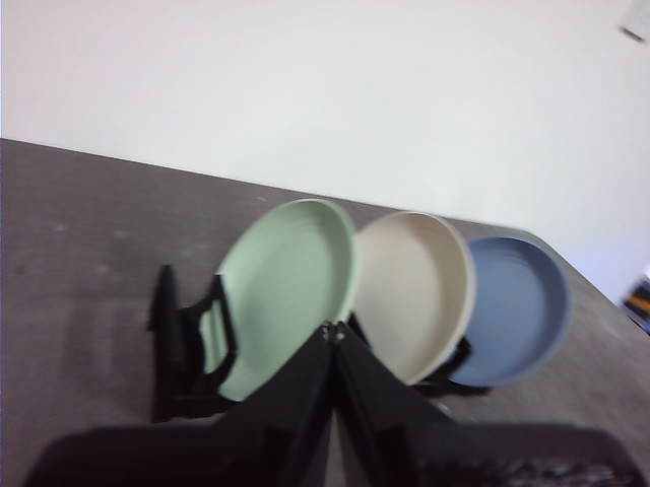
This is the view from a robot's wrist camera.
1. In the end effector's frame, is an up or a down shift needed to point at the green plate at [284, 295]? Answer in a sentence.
You'd move down.
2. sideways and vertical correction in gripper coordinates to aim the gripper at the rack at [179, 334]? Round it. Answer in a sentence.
Go 13 cm left and 13 cm down.
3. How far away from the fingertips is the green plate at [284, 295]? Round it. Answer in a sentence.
It's 32 cm.
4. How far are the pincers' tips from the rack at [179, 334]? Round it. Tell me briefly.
28 cm in a straight line.
